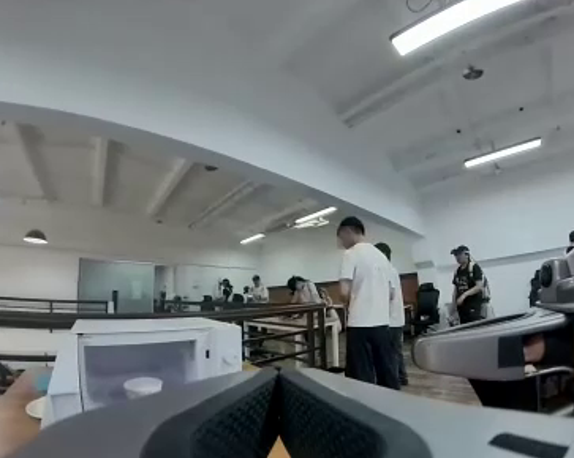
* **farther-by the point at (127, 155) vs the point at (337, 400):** 10.9ft.
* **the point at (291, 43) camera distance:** 7.1ft.
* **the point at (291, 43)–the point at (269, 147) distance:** 3.9ft.
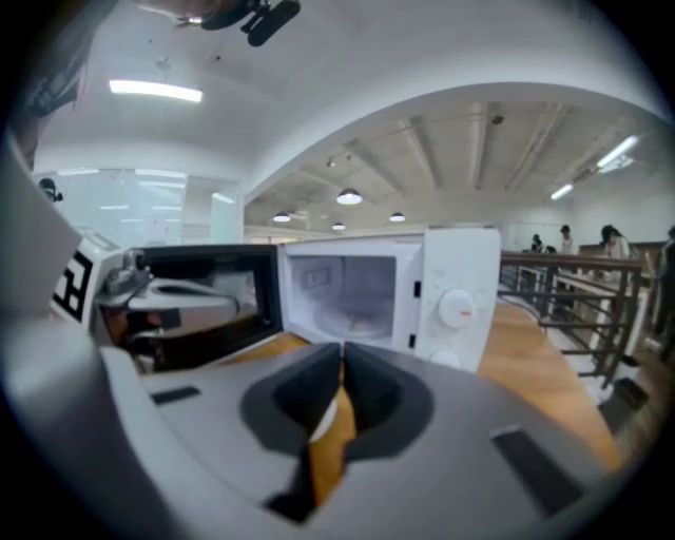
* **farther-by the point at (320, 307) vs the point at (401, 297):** 0.9ft.
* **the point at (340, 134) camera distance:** 4.0ft.
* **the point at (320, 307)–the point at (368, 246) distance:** 1.0ft.
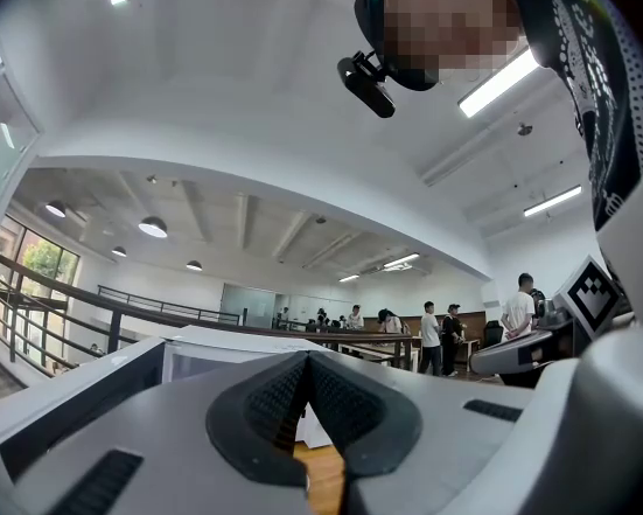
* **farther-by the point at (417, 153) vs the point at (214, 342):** 6.6ft.
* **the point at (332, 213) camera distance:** 5.6ft.
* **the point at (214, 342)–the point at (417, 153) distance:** 10.4ft.
